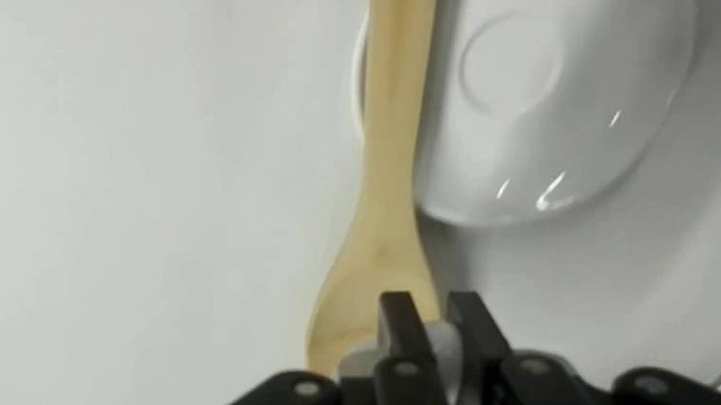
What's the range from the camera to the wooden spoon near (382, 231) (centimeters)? 27.7 cm
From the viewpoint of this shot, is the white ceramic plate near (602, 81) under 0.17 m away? no
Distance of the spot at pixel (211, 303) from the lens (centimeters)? 31.7 cm
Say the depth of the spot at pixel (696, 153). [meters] 0.308 m
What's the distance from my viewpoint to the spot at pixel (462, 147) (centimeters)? 28.2 cm
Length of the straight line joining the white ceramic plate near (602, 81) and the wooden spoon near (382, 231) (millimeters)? 99 mm
